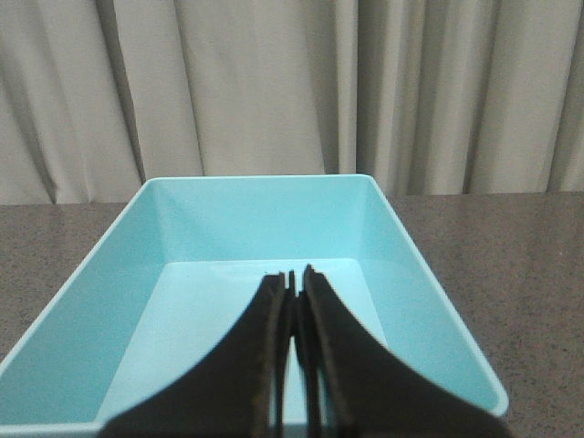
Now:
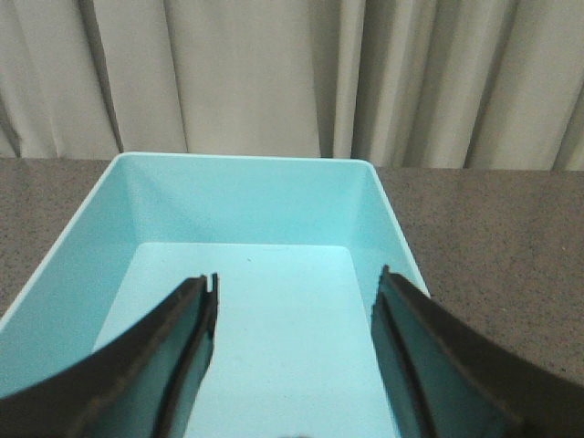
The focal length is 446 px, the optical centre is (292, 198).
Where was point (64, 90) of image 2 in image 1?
[97, 140]
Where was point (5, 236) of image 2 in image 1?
[45, 265]
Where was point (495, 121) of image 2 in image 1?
[487, 149]
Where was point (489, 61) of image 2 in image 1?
[473, 94]
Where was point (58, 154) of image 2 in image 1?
[90, 198]
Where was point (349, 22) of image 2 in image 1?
[344, 66]
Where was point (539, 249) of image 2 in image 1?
[538, 254]
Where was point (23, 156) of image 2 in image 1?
[58, 202]
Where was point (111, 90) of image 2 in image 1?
[138, 137]
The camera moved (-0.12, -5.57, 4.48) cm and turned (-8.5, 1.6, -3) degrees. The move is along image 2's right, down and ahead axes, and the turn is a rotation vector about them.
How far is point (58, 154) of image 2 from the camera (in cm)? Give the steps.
Match in image 1: (90, 198)
Lens distortion: small
With the camera's turn undone = (90, 198) rotated by (8.5, -1.6, 3) degrees = (74, 120)
Disparity in y = 120 - 154 = -34 px
Pixels from centre = 120 - 198 = -78 px
Depth = (focal length × move down - pixels from centre × move ahead) / disparity = (446 × (-5.57) - (-78) × 4.48) / (-34) = (-2484.22 - (-349.44)) / (-34) = -2134.78 / (-34) = 62.8 cm
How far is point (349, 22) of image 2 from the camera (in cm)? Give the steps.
Match in image 1: (344, 66)
Lens distortion: small
With the camera's turn undone = (344, 66) rotated by (8.5, -1.6, 3) degrees = (343, -6)
Disparity in y = -6 - 22 = -28 px
Pixels from centre = -6 - 198 = -204 px
Depth = (focal length × move down - pixels from centre × move ahead) / disparity = (446 × (-5.57) - (-204) × 4.48) / (-28) = (-2484.22 - (-913.92)) / (-28) = -1570.3 / (-28) = 56.1 cm
